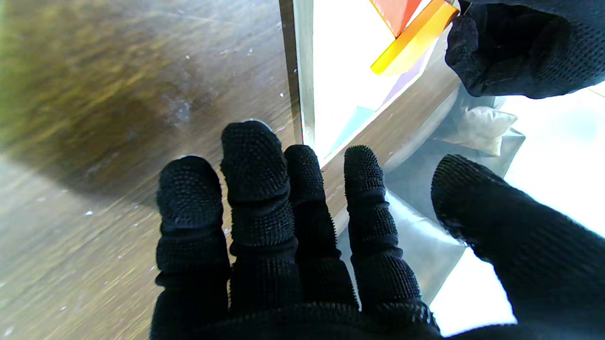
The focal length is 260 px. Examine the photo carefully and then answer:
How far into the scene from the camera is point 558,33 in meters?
0.149

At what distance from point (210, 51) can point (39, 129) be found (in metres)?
0.050

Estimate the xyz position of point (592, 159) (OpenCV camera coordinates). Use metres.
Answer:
(0.700, -0.021, 0.622)

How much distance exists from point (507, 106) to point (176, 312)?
0.890 m

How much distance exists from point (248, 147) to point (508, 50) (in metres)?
0.212

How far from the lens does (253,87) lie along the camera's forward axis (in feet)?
0.365

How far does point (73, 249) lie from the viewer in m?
0.092

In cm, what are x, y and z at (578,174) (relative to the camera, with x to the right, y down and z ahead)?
(64.2, 1.7, 60.2)

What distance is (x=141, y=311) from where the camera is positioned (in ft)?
0.508

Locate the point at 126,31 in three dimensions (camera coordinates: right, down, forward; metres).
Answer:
(-0.046, -0.035, 0.065)

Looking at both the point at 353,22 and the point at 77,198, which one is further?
the point at 353,22

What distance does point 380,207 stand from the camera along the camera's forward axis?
11.3 cm

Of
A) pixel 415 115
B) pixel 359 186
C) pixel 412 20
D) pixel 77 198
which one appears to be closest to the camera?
pixel 77 198

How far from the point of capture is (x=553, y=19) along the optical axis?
157 millimetres

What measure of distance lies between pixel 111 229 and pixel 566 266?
5.37 inches

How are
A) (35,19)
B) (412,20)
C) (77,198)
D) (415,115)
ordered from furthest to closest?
(415,115)
(412,20)
(77,198)
(35,19)

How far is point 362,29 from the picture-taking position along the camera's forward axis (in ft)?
0.432

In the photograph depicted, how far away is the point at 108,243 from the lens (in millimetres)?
102

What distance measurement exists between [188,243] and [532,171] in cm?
77.9

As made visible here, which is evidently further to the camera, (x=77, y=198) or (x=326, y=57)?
(x=326, y=57)

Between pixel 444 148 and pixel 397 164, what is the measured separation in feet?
0.440

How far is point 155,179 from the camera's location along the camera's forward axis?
0.101 m

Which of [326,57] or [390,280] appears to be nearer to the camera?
[390,280]
